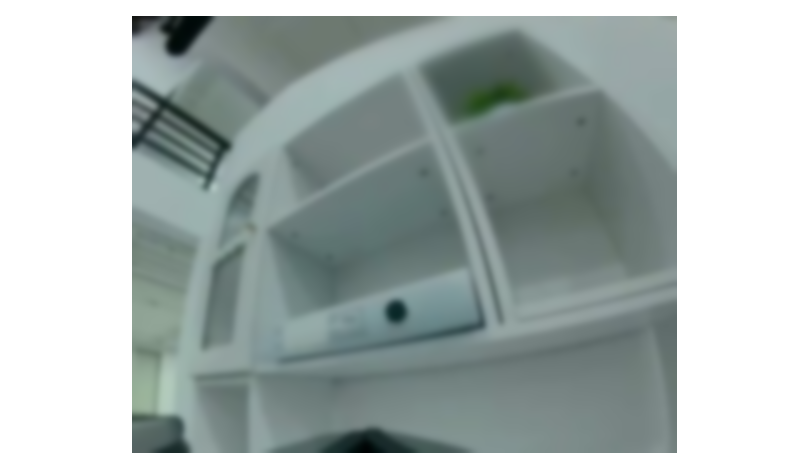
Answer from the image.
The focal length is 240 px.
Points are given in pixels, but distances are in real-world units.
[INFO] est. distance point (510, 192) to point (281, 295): 52.1 cm
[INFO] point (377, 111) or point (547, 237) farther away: point (377, 111)
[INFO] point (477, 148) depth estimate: 42.2 cm
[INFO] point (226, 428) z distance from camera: 37.5 cm
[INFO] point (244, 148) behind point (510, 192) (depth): 122.3 cm
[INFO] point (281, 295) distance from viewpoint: 45.8 cm
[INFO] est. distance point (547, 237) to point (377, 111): 50.4 cm
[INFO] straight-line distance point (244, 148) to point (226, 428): 197.6 cm
